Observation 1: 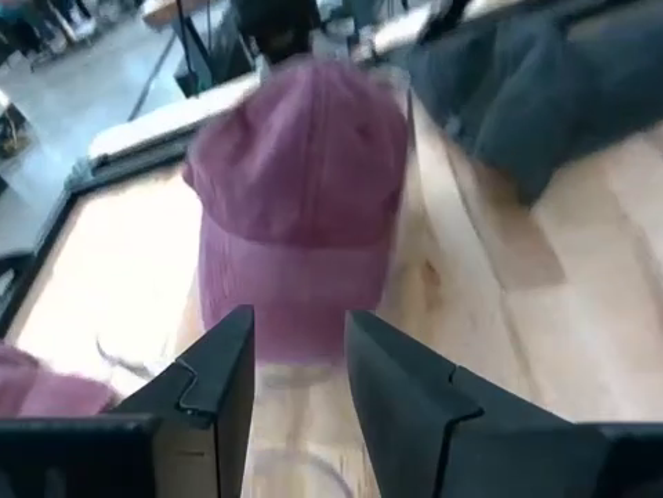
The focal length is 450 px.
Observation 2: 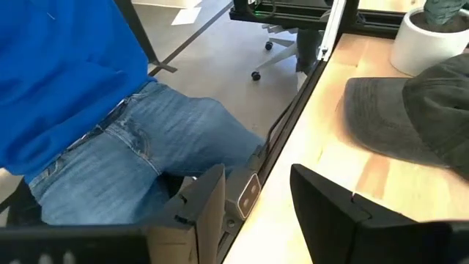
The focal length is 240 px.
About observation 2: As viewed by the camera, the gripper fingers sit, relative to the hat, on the left.
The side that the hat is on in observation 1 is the left.
